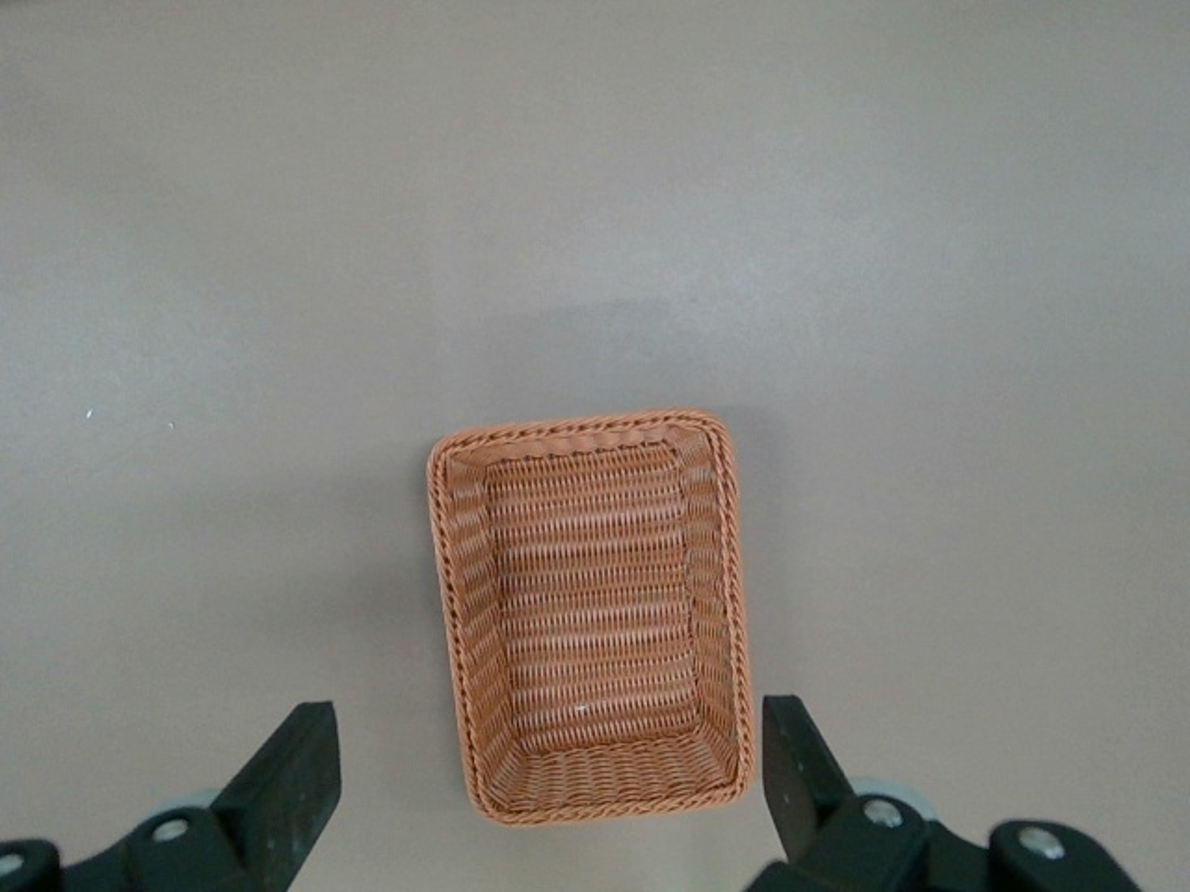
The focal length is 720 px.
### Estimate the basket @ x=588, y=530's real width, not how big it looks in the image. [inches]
9.5

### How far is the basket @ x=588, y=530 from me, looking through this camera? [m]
0.633

